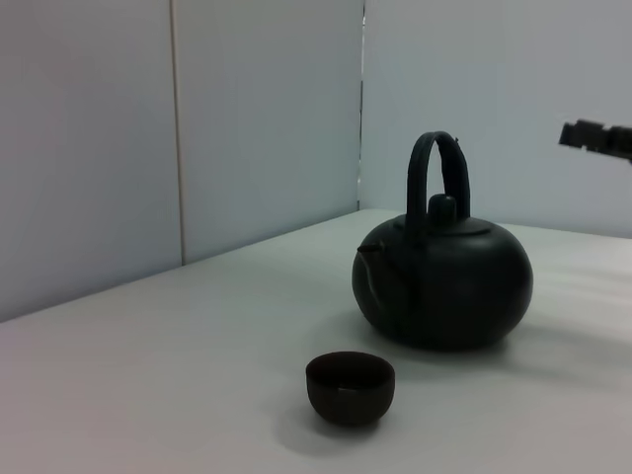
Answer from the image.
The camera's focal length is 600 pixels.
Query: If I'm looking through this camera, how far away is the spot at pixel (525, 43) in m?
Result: Around 0.812 metres.
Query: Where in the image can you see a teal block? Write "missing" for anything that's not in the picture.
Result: missing
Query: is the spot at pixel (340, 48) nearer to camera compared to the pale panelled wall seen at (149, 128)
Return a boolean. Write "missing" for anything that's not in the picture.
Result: false
